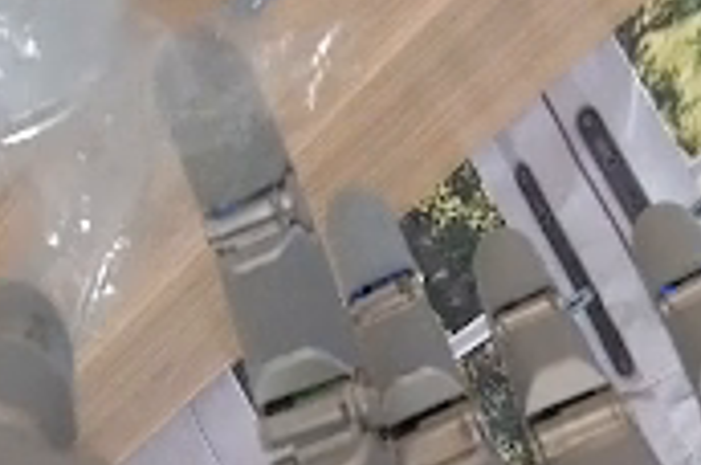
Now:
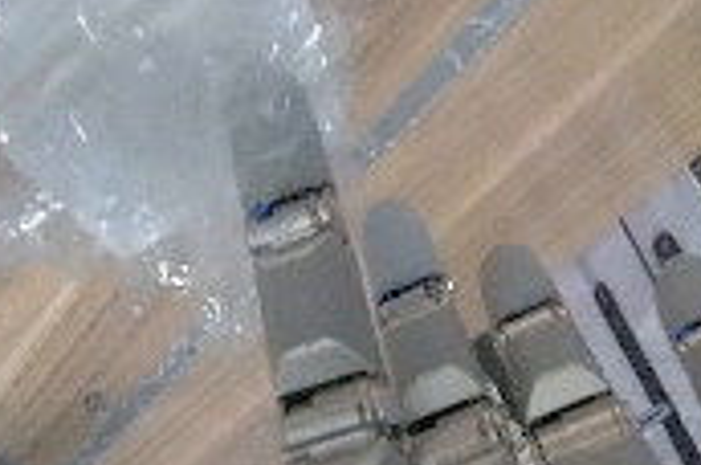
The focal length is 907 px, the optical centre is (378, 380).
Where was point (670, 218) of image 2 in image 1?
[594, 90]
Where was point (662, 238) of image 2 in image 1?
[585, 113]
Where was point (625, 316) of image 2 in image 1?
[547, 197]
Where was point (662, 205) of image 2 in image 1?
[585, 77]
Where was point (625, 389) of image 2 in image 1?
[547, 275]
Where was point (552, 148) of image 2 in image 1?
[465, 5]
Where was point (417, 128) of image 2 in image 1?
out of view
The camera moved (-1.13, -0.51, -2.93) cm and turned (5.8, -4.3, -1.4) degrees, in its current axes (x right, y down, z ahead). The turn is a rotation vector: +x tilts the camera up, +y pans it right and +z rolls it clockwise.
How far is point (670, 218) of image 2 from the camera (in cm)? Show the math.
In image 1: (594, 90)
Lens distortion: small, but non-square pixels can throw off triangulation
Depth ≈ 51.9 cm
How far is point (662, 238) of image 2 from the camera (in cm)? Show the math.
In image 1: (585, 113)
Lens distortion: small, but non-square pixels can throw off triangulation
Depth ≈ 52.2 cm
